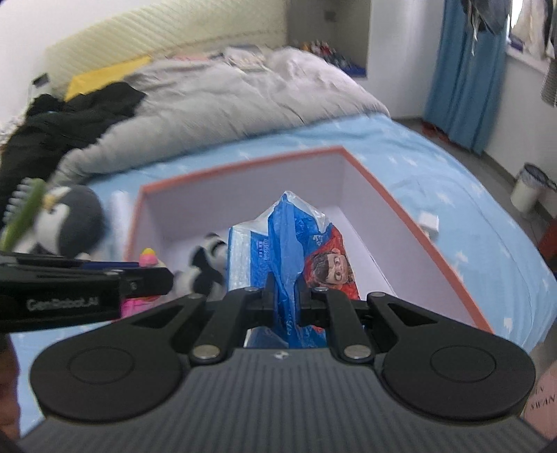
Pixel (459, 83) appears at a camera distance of 1.466 m.
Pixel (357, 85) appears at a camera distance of 0.886 m.
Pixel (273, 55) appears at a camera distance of 1.063 m.
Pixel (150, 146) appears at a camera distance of 0.531 m.
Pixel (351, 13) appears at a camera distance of 1.366 m.
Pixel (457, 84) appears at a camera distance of 1.486 m.
